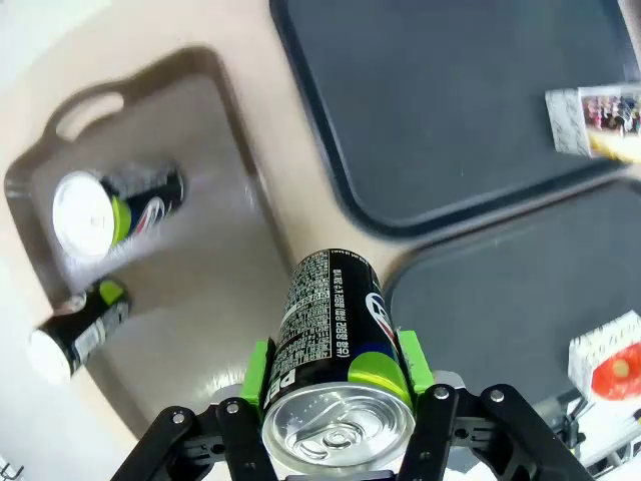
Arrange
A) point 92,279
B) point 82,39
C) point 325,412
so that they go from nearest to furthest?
point 325,412 → point 82,39 → point 92,279

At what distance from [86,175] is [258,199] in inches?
5.86

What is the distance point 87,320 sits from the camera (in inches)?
10.51

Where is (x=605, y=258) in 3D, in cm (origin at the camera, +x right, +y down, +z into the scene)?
(30.9, 1.3, 30.8)

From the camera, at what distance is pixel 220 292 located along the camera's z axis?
331mm

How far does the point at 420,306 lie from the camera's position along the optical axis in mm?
330

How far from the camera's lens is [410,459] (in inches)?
2.77

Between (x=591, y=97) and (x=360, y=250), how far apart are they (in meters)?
0.242

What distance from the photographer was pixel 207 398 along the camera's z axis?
37.7 cm

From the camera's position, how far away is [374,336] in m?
0.114

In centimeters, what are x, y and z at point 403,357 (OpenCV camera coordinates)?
(2.8, 3.8, 11.8)

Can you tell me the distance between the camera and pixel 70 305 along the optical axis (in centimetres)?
26.8

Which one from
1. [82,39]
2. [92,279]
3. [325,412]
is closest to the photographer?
[325,412]

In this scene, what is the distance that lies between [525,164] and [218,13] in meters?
0.299

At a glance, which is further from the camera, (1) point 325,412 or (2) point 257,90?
(2) point 257,90

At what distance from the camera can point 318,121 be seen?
0.283 meters

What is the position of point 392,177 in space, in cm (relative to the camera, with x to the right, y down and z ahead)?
(6.0, -5.6, 29.5)

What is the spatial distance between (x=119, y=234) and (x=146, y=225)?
0.044 metres

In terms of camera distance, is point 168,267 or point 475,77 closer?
point 475,77

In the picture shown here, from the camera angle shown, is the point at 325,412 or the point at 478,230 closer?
the point at 325,412

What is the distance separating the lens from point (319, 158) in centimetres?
29.5

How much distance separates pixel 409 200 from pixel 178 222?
0.670 feet

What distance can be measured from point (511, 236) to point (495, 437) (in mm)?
263
